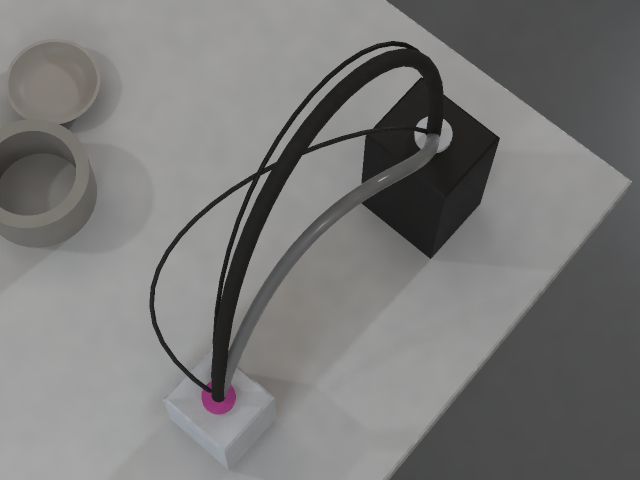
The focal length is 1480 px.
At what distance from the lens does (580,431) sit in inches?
79.50

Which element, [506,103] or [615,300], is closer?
[506,103]

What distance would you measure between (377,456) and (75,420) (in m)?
0.247

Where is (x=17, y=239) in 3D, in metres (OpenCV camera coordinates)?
(-0.253, 0.000, 1.240)

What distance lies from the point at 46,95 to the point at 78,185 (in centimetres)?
11.9

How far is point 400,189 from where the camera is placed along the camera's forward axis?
46.17 inches

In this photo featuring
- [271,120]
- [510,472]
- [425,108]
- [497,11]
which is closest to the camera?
[425,108]

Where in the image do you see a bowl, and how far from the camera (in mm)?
(52, 81), 1302 mm

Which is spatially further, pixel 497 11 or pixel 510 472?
pixel 497 11

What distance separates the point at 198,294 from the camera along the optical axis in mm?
1241

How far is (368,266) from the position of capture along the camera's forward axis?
4.102ft

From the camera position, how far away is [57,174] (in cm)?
127.7

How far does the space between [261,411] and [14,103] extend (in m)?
0.363

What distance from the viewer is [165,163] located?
1.281 metres

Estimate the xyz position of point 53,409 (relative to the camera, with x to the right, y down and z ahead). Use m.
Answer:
(-0.217, 0.138, 1.207)

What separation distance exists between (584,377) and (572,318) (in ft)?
0.281

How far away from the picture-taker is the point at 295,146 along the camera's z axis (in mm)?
901

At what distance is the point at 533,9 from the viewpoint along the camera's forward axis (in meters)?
2.239
